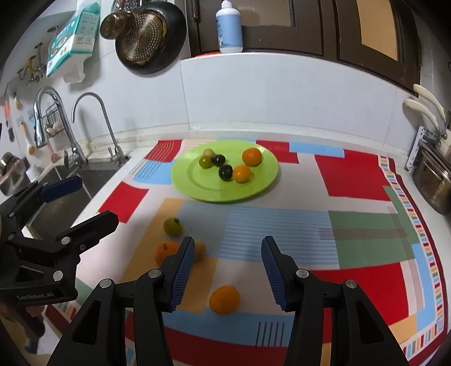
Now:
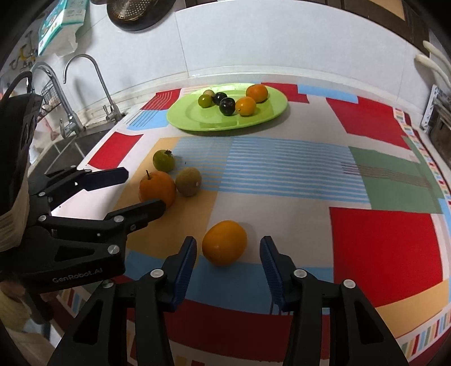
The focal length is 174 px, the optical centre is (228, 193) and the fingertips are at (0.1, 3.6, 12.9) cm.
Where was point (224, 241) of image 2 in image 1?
[223, 299]
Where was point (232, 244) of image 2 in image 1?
[230, 300]
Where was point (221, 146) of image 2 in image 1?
[220, 215]
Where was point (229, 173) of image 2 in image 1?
[227, 242]
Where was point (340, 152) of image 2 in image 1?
[319, 218]
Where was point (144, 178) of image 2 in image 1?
[160, 247]
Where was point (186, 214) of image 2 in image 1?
[193, 278]
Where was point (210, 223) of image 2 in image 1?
[213, 287]
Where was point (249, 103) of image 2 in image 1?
[245, 172]
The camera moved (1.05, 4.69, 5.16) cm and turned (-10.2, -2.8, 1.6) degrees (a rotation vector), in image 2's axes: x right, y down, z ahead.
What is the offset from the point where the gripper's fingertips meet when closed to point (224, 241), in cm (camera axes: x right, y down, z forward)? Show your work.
Match in image 1: (223, 299)
Lens distortion: too large to triangulate
Depth ≈ 11.4 cm
Right of the camera = (x − centre x) × depth ÷ focal length = (224 − 228) × 11.4 ÷ 174 = -0.3 cm
Down from the camera = (y − centre y) × depth ÷ focal length = (241 − 193) × 11.4 ÷ 174 = 3.1 cm
From the fingertips = (right, down, depth) − fingertips = (-0.3, 3.1, 11.4) − (0.1, 3.6, 12.9) = (-0.4, -0.5, -1.5) cm
Between the fingers? yes
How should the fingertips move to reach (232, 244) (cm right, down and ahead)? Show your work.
Match in image 1: (230, 300)
Lens distortion: too large to triangulate
Depth ≈ 11.3 cm
Right of the camera = (x − centre x) × depth ÷ focal length = (232 − 228) × 11.3 ÷ 174 = 0.3 cm
Down from the camera = (y − centre y) × depth ÷ focal length = (244 − 193) × 11.3 ÷ 174 = 3.3 cm
From the fingertips = (right, down, depth) − fingertips = (0.3, 3.3, 11.3) − (0.1, 3.6, 12.9) = (0.2, -0.3, -1.6) cm
Between the fingers? yes
